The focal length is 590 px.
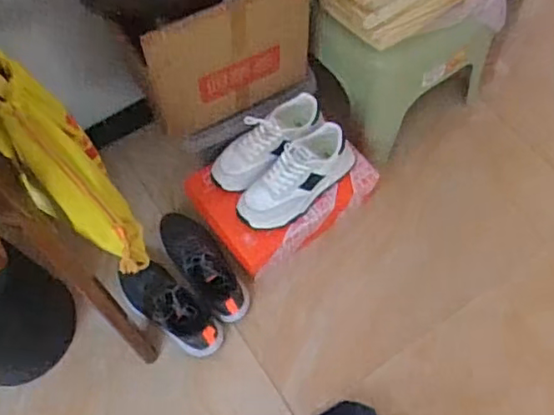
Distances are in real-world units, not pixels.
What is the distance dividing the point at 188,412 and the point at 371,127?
702 mm

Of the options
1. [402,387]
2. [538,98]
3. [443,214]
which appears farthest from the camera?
[538,98]

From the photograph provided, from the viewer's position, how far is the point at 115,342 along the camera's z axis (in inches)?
47.56

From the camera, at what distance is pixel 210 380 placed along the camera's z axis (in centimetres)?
119.1

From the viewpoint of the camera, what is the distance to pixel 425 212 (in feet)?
4.186

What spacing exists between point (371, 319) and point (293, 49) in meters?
0.562

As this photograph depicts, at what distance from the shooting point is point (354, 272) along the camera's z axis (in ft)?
4.050

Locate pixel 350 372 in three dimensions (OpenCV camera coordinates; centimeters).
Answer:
(14.5, 32.6, 117.2)

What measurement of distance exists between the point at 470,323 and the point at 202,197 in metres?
0.607

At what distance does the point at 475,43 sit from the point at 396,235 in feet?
1.364

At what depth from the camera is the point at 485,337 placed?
1.211 metres

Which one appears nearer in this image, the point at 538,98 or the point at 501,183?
the point at 501,183

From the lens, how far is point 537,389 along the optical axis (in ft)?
3.868

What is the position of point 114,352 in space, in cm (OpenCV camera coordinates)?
(-33.1, 29.5, 120.4)

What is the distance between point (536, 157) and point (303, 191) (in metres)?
0.538

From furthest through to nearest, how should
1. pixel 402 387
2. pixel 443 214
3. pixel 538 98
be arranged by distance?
pixel 538 98 → pixel 443 214 → pixel 402 387

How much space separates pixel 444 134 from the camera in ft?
4.338

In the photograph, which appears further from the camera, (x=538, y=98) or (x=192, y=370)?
(x=538, y=98)

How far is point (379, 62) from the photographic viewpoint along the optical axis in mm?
1178

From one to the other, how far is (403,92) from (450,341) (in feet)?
1.686

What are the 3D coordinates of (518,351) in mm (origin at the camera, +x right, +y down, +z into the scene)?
(485, 289, 1205)

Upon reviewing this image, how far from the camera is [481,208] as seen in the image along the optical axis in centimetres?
128.6

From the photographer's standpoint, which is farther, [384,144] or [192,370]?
[384,144]
